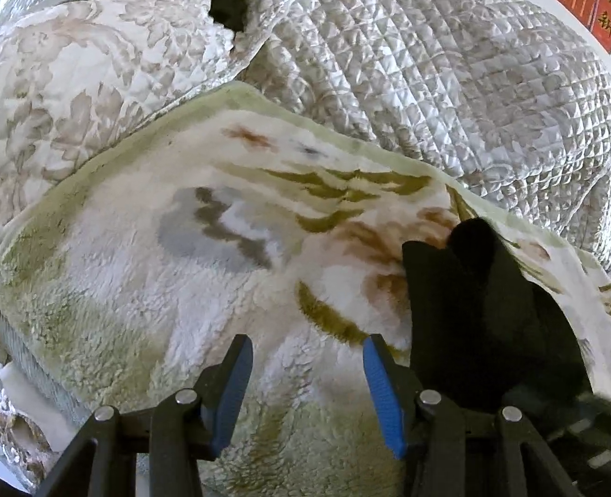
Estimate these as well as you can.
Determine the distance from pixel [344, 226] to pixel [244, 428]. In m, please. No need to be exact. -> Somewhere around 0.19m.
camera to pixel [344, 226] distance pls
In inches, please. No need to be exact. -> 10in or so.
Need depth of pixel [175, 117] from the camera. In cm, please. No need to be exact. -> 27cm.
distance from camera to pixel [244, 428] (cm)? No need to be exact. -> Approximately 11cm.
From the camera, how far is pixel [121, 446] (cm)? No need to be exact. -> 5cm, roughly.
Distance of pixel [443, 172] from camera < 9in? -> Nope
